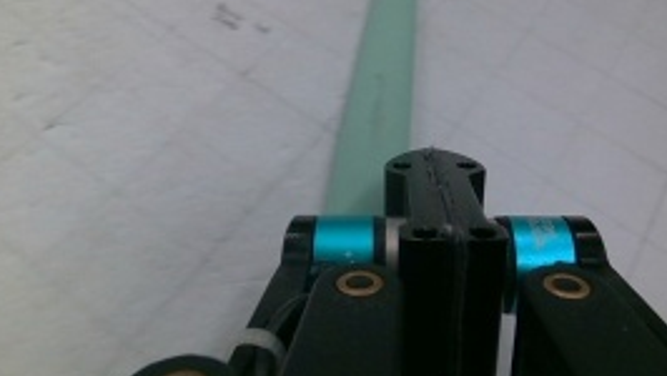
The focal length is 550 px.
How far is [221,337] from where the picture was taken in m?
0.102

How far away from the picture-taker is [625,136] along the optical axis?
0.127 metres

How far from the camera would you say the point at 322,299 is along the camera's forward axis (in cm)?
6.5

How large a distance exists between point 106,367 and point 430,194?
0.210 feet

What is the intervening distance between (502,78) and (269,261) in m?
0.074

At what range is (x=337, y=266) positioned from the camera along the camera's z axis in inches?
2.79

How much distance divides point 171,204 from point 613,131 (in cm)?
10.3

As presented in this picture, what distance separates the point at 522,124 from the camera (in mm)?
127

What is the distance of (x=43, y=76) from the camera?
12.8 cm

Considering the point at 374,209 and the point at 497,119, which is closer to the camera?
the point at 374,209

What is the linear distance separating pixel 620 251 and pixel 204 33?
0.359ft

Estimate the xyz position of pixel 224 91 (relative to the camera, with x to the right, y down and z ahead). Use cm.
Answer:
(-2.5, -2.2, 12.8)

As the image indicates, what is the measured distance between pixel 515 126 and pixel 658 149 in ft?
0.117

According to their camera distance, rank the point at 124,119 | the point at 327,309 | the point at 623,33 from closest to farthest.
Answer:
the point at 327,309
the point at 124,119
the point at 623,33

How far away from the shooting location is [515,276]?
0.242 feet

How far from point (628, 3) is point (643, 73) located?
2.7 cm

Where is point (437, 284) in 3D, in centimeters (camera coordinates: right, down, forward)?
(1.4, 1.3, 7.3)

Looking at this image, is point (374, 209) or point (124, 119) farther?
point (124, 119)

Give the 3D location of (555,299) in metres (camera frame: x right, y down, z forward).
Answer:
(0.027, 0.013, 0.063)

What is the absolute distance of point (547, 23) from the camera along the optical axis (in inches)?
5.65

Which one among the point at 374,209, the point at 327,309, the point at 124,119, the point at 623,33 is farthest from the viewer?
the point at 623,33

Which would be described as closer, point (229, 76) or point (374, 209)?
point (374, 209)

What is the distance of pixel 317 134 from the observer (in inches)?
4.86
